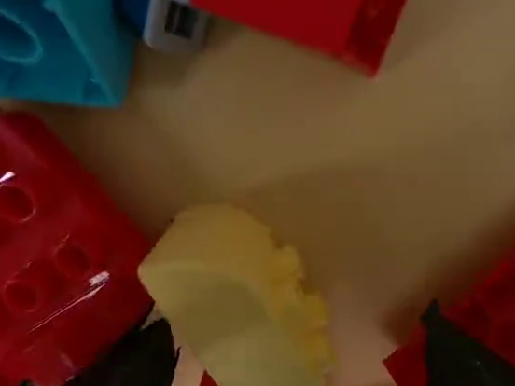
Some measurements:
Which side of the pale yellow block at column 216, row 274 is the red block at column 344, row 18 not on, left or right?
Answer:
left
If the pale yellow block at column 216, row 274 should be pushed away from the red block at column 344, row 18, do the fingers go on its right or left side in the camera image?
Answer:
right
